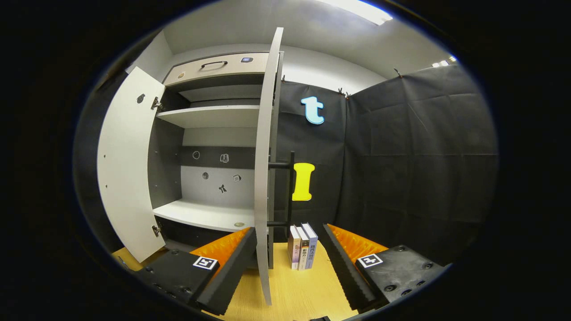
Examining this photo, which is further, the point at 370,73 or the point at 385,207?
the point at 370,73

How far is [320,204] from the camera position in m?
1.08

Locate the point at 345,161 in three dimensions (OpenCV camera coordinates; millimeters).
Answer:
(510, -26, 1174)

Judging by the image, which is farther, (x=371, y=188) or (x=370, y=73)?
(x=370, y=73)

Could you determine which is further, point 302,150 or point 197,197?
point 302,150

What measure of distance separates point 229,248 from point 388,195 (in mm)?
994

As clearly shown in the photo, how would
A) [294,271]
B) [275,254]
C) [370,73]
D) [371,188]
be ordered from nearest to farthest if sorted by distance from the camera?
1. [294,271]
2. [275,254]
3. [371,188]
4. [370,73]

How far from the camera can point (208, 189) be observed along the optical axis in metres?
0.68

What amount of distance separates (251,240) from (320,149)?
1.04 metres

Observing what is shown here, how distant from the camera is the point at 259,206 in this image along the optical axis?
163mm

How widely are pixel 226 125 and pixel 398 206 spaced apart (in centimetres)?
112.8

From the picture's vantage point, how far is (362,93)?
3.404 ft

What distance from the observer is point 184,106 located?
577mm

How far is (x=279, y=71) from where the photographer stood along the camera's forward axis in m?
0.42

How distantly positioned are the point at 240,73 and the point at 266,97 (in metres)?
0.40

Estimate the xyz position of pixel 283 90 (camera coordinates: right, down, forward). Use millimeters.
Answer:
(-29, -691, 1044)

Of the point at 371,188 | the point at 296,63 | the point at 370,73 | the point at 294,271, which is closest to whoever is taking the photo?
the point at 294,271

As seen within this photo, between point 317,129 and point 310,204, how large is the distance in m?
0.68

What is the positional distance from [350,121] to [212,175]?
121.3 cm

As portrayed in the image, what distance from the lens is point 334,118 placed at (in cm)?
116.3

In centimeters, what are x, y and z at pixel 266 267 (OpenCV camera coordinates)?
(-3.2, 18.1, 16.5)

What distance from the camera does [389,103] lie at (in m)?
0.77

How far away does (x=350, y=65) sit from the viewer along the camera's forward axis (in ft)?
4.54
